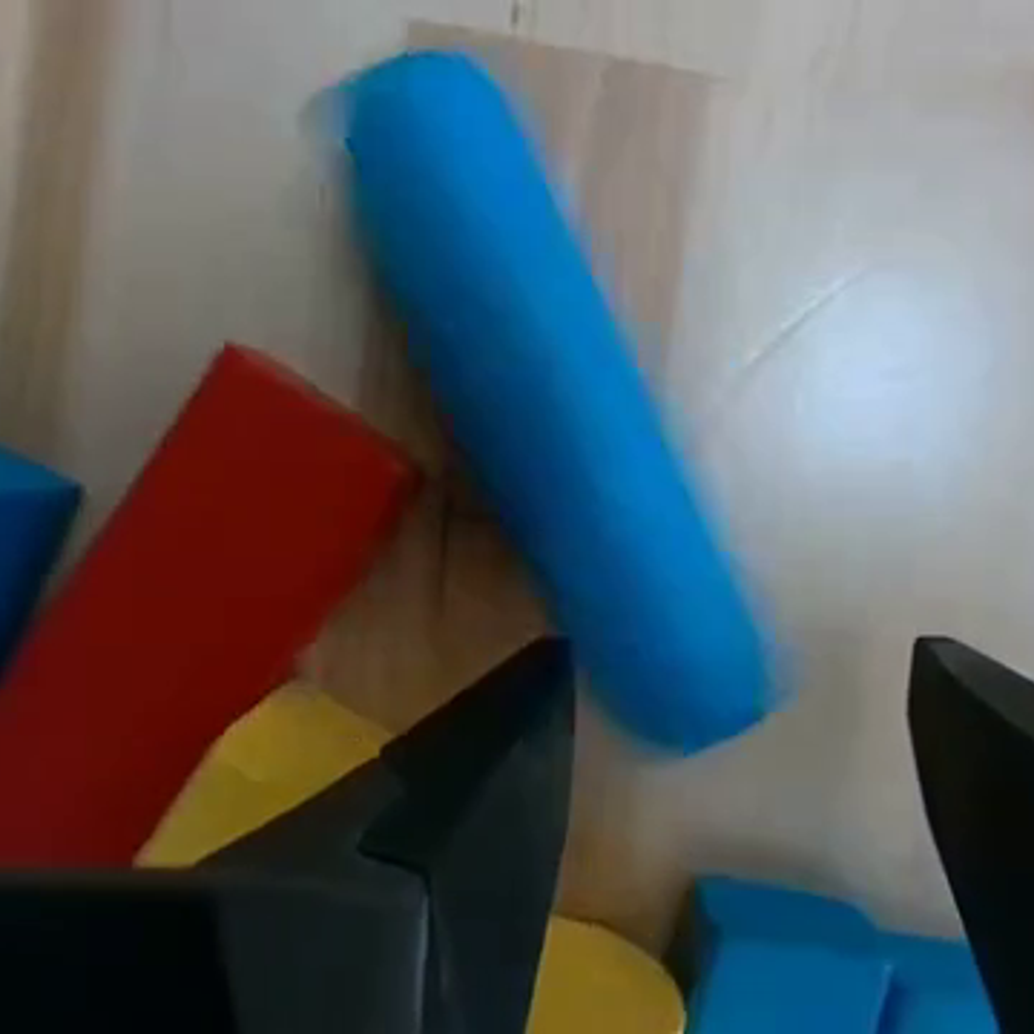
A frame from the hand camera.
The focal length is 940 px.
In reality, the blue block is 23 millimeters wide.
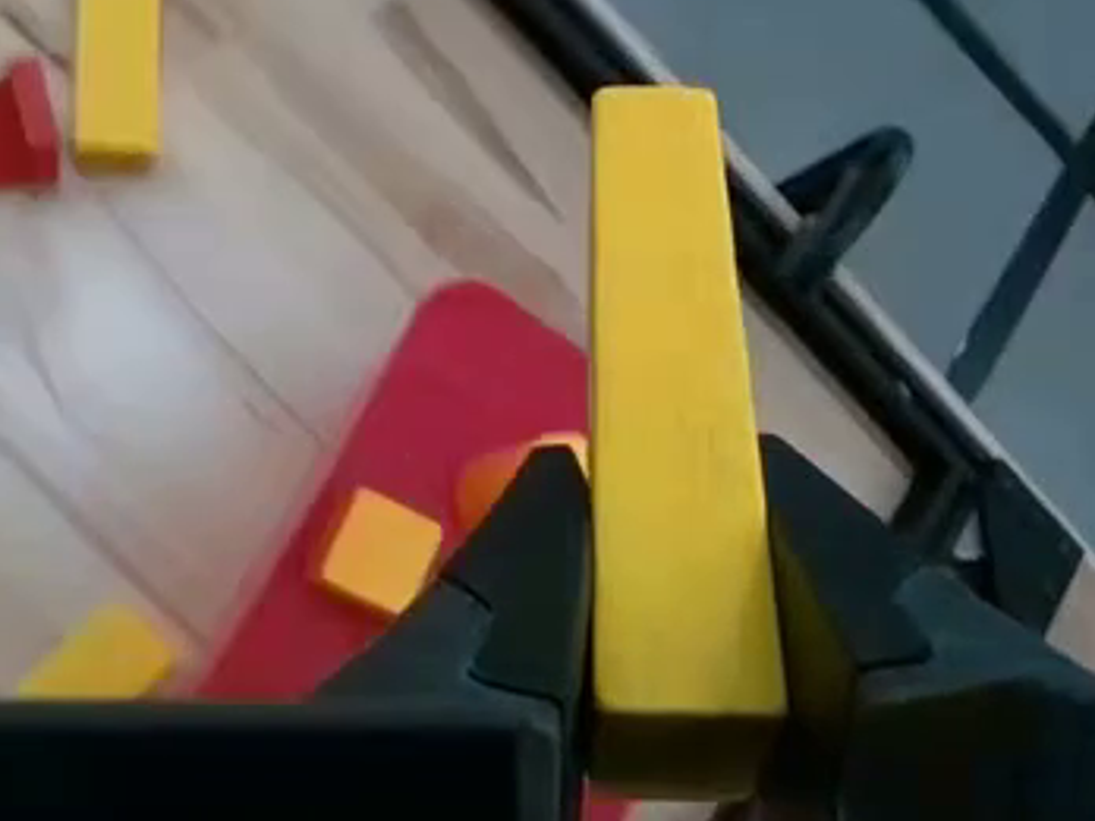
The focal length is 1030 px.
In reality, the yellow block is 15 millimeters wide.
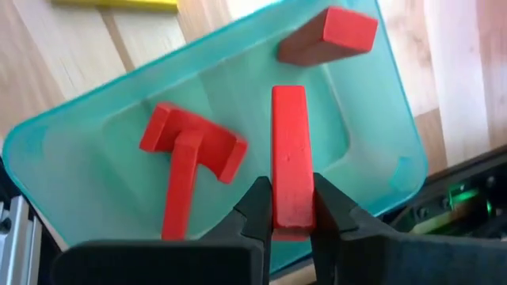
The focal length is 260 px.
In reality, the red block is 15 millimeters wide.
